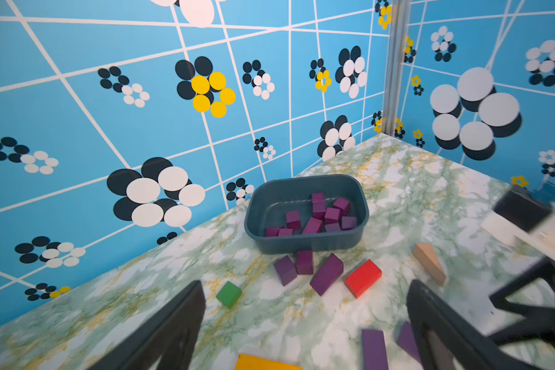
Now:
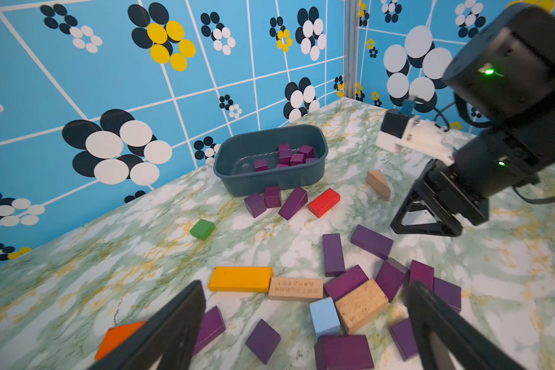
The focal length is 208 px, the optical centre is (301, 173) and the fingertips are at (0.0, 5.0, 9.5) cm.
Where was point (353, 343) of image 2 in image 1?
out of view
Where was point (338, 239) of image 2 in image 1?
[381, 339]
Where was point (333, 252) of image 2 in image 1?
[375, 359]
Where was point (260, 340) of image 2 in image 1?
out of view
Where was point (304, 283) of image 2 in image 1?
out of view
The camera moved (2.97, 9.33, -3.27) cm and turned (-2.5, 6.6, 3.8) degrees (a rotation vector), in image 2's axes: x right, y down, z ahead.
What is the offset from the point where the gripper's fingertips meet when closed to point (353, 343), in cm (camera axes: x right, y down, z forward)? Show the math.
In image 1: out of view, so can't triangulate
Depth ≈ 23.9 cm
Right of the camera ≈ 6.0 cm
Down from the camera ≈ 18.4 cm
From the fingertips = (right, down, depth) − fingertips = (6.0, 18.4, 23.9) − (0.0, 5.0, 9.5) = (6.0, 13.4, 14.4) cm
Between the fingers? no
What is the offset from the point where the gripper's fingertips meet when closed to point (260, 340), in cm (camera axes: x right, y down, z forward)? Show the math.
In image 1: out of view, so can't triangulate
Depth ≈ 24.9 cm
Right of the camera ≈ -4.9 cm
Down from the camera ≈ 18.8 cm
From the fingertips = (right, down, depth) − fingertips = (-4.9, 18.8, 24.9) − (0.0, 5.0, 9.5) = (-4.9, 13.8, 15.4) cm
Between the fingers? no
